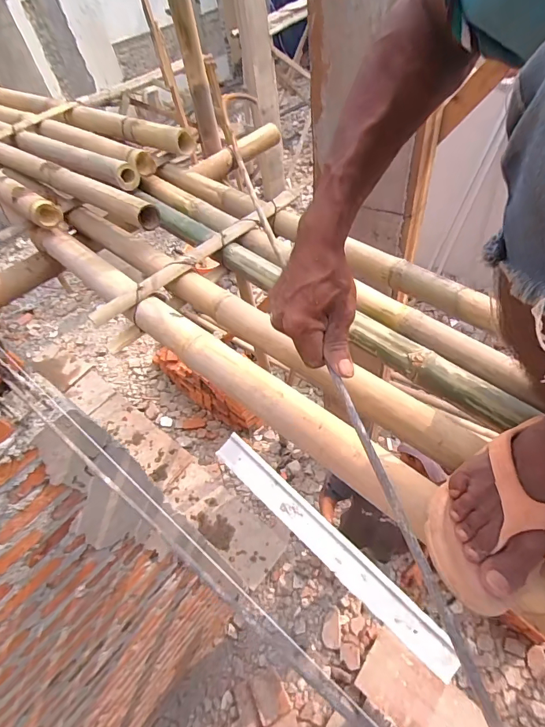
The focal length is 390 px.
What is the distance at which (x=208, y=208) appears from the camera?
85.2cm

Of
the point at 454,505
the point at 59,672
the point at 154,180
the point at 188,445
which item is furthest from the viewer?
the point at 188,445

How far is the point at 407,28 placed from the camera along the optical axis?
29.5cm

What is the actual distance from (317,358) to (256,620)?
2096 millimetres

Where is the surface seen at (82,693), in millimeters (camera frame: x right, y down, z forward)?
(-563, 989, 1216)

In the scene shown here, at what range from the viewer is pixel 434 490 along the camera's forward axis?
1.373 feet

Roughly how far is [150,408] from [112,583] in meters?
1.794

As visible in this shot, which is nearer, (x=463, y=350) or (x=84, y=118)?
(x=463, y=350)

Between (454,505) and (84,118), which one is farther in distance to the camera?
(84,118)

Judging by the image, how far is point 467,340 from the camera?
56.4cm

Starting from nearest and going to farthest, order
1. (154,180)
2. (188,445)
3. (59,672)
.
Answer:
1. (154,180)
2. (59,672)
3. (188,445)

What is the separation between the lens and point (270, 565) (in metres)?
2.113

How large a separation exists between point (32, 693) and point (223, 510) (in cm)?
132.0

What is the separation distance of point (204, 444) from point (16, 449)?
2.002 meters

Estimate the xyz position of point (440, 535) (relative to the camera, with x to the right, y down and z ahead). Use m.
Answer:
(0.162, 0.165, 0.364)

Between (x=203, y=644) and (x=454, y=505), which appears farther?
(x=203, y=644)

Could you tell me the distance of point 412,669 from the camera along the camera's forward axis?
6.100 feet

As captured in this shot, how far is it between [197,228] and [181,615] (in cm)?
148.5

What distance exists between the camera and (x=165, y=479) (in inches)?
95.98

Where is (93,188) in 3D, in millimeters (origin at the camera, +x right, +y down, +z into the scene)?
(-343, -337, 770)

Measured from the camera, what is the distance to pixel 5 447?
2.157 ft

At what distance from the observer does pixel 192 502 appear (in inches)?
92.00

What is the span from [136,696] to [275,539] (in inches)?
35.73
